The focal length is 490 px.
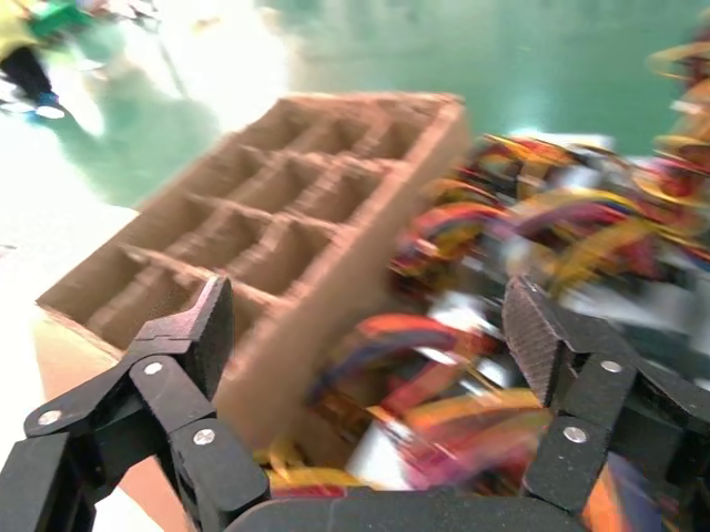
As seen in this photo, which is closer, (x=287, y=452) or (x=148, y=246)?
(x=287, y=452)

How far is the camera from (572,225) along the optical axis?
0.298 metres

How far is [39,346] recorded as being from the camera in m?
0.418

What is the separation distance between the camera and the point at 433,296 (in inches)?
15.31

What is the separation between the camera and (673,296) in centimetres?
30.8

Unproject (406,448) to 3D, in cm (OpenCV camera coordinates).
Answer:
(2.5, 9.1, 24.1)

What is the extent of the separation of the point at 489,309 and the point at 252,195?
0.959ft

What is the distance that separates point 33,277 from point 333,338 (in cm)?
87.2

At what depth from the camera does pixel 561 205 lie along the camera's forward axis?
0.895ft

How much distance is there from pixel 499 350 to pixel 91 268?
1.280ft

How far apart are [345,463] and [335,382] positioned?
6.8 centimetres

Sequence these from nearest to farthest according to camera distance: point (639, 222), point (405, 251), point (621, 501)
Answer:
1. point (621, 501)
2. point (639, 222)
3. point (405, 251)

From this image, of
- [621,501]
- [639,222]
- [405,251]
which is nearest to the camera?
[621,501]

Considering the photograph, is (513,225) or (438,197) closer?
(513,225)

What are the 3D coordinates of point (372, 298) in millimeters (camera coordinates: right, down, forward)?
(14, 27, 395)

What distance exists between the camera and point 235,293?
15.71 inches

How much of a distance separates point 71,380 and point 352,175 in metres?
0.320

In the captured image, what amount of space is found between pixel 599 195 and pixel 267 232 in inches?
12.20

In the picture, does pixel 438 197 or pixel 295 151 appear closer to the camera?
pixel 438 197

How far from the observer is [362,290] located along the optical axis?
1.272 feet

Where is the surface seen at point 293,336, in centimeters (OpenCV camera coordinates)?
(-4.4, 5.0, 33.9)

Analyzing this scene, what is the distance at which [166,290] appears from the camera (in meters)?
0.451

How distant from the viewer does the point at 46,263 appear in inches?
38.87
